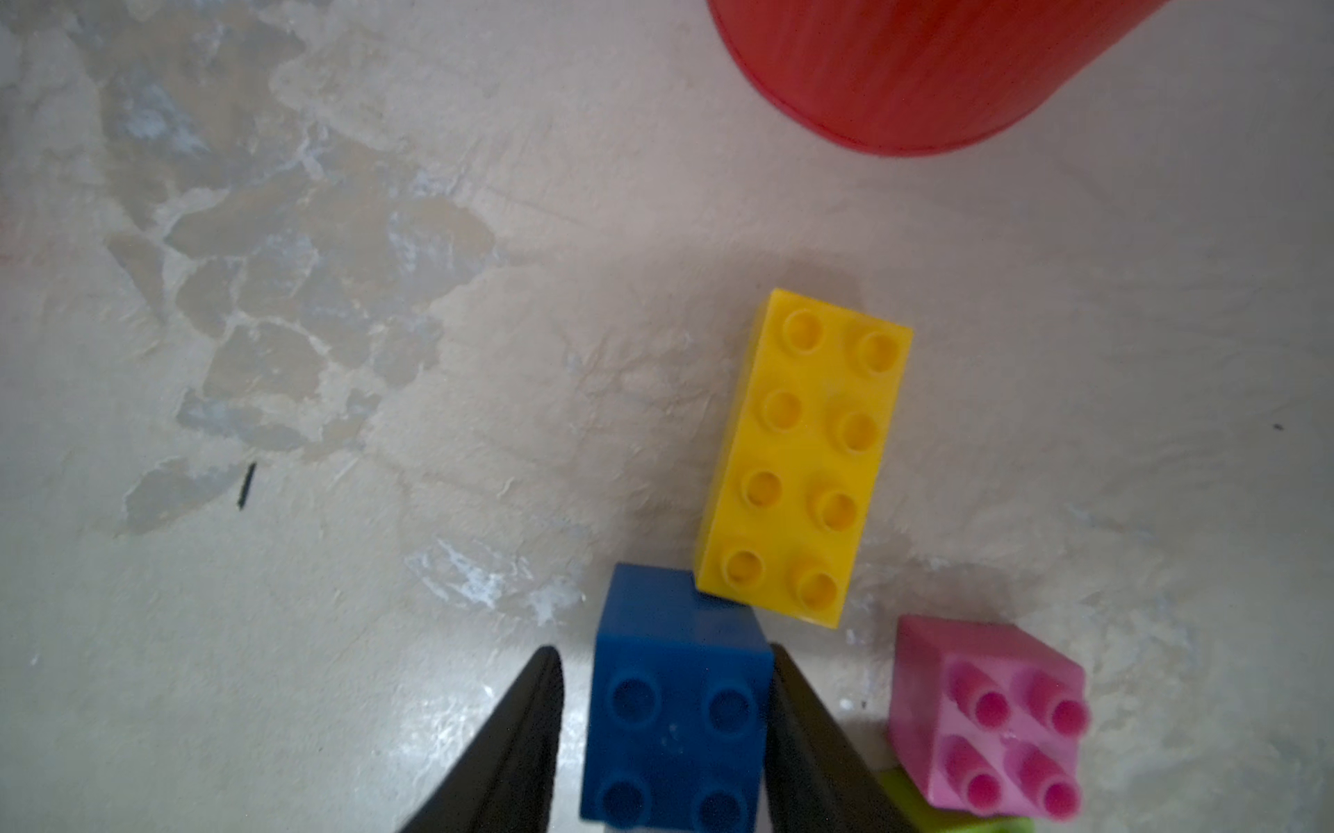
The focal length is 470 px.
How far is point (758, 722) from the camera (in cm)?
8.1
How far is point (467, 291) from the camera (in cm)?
12.1
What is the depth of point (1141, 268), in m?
0.121
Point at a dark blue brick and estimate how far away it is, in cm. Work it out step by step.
Location: (679, 721)
Endpoints: (590, 693), (766, 710)
Span in pixels = sqrt((766 - 590)**2 + (710 - 693)**2) = 177 px
True span ~ 3.1 cm
Distance from the camera = focal length * true span / span in pixels = 470 * 3.1 / 177 = 8.2 cm
